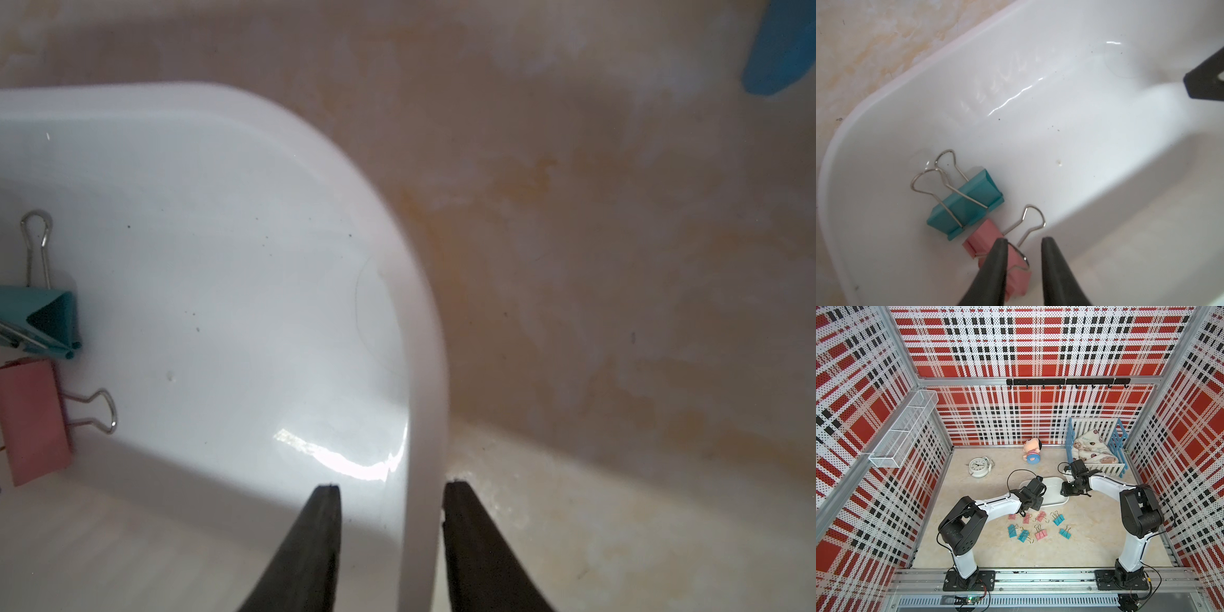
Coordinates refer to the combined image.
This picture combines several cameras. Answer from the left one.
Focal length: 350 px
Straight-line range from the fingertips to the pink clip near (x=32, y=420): 18.5 centimeters.
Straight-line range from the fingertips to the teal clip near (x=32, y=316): 17.8 centimeters.
